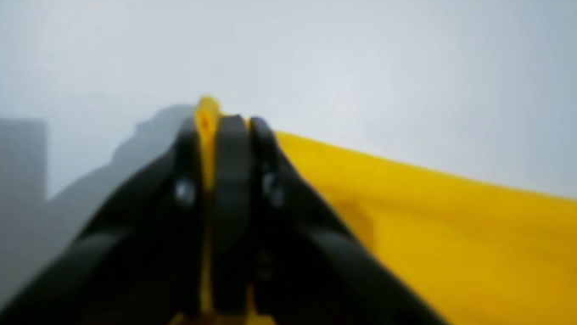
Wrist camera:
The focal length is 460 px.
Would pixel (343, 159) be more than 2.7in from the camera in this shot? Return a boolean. true
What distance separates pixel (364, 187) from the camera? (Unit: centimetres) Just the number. 12.8
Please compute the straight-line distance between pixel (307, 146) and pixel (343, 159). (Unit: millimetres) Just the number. 10
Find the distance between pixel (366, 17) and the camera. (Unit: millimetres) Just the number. 129
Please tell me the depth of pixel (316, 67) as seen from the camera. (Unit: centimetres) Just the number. 12.8
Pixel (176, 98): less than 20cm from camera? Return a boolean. true
